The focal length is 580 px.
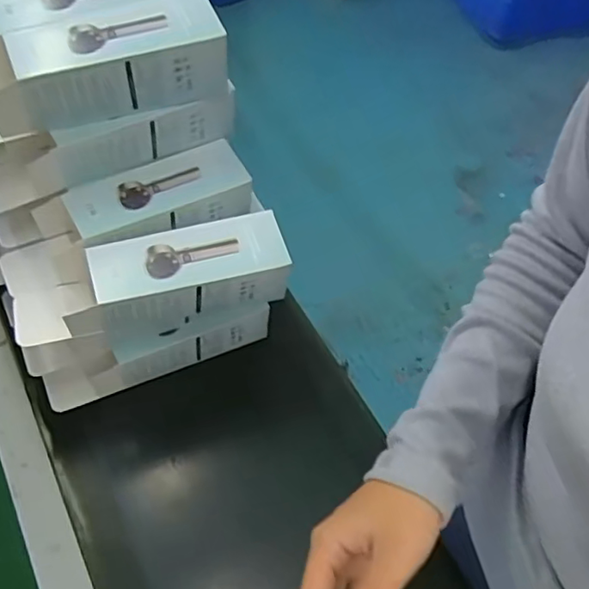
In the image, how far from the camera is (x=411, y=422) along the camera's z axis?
35.9 centimetres

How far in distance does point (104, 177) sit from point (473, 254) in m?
1.46

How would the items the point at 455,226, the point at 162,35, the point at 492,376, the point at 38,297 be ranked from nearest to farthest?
the point at 492,376
the point at 162,35
the point at 38,297
the point at 455,226

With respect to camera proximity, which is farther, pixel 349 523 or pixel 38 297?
pixel 38 297

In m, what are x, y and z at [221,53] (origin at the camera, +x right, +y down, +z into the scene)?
(-0.060, -0.195, 0.492)

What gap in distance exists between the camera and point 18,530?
509 millimetres

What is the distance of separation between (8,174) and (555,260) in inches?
18.25

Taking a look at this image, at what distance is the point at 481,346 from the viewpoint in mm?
369

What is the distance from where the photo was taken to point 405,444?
348mm

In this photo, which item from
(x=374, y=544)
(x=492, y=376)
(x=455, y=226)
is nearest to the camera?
(x=374, y=544)

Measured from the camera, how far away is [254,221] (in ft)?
1.68

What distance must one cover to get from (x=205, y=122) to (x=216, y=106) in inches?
0.73

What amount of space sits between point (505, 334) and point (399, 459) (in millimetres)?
105

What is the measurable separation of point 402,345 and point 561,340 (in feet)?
4.40

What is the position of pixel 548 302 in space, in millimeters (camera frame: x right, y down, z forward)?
(162, 6, 375)

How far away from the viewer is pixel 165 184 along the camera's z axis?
0.54 meters

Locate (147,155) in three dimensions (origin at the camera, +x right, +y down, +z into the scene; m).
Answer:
(-0.133, -0.125, 0.539)

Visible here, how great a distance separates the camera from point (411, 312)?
1685 mm

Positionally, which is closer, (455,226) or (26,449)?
(26,449)

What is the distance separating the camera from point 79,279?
1.759 ft

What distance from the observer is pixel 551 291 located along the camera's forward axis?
1.233ft

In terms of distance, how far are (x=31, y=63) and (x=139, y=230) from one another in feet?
0.48
